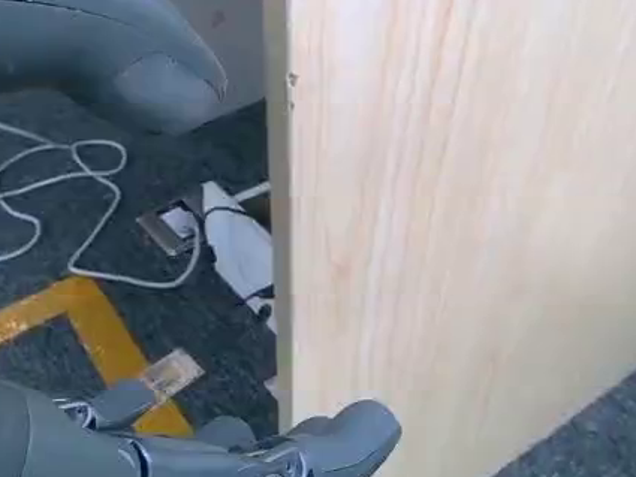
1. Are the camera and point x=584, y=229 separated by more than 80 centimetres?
No
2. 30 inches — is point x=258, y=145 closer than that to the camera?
No
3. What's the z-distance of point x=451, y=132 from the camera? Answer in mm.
346 millimetres
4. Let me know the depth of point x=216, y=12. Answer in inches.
46.9 inches
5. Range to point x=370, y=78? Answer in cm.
28.4 centimetres
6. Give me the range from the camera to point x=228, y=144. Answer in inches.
51.4 inches
